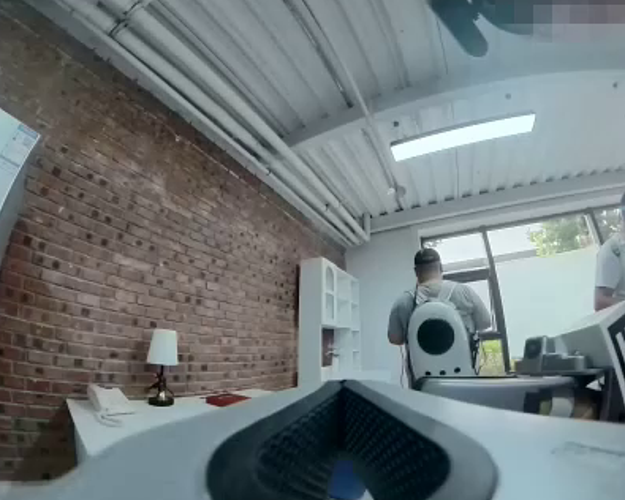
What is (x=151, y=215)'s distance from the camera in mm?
1292

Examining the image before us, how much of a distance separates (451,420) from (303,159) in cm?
256.2

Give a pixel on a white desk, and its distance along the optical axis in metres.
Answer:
(136, 412), 0.788 metres

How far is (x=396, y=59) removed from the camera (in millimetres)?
1510

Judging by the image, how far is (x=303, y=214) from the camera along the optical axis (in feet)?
9.549

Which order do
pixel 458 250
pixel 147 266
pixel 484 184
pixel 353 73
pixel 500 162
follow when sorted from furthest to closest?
pixel 458 250 → pixel 484 184 → pixel 500 162 → pixel 353 73 → pixel 147 266

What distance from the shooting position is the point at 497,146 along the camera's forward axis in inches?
84.61

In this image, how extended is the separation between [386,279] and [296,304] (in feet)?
4.938

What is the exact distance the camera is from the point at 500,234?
2.971 metres

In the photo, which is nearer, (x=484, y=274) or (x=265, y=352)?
(x=265, y=352)

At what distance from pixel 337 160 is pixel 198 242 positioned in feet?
5.784

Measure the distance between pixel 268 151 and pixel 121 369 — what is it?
183.0cm

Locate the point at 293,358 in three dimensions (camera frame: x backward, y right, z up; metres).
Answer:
(-2.187, -0.196, -1.053)

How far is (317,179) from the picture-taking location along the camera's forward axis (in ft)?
7.506

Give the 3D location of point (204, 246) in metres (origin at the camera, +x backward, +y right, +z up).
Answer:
(-1.608, -0.749, 0.034)

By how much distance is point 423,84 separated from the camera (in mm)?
1610

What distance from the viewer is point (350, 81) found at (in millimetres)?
1481

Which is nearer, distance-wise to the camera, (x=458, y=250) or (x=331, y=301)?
(x=331, y=301)
